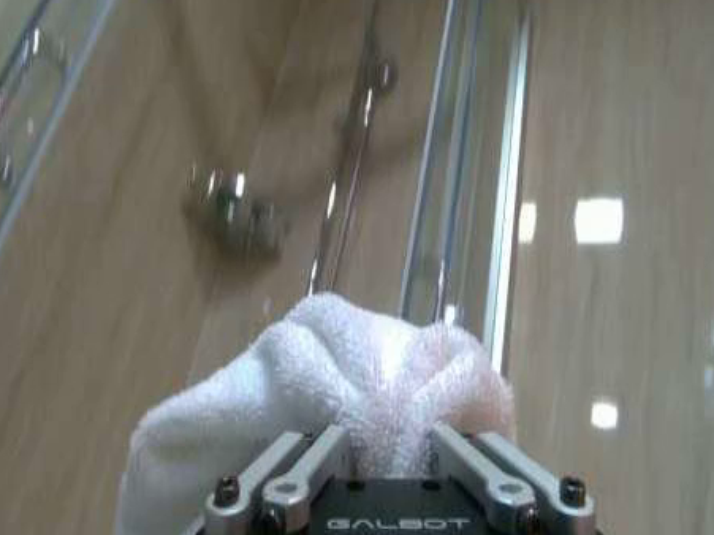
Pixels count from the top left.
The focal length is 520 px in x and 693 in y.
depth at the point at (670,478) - 0.901 m
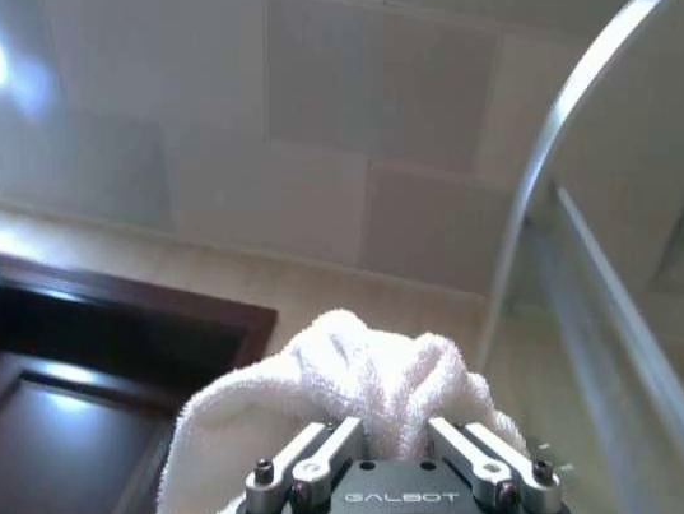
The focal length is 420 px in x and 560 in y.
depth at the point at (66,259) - 1.311 m
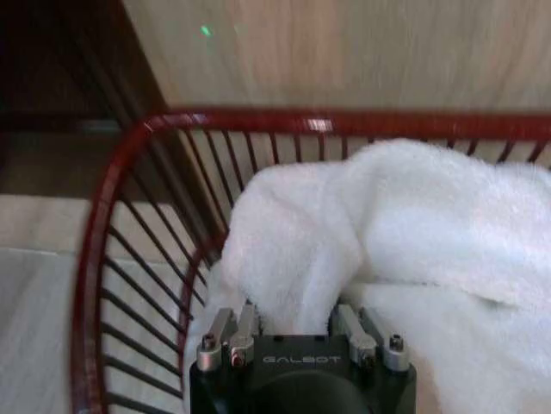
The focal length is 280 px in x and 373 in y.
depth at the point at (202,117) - 0.235 m
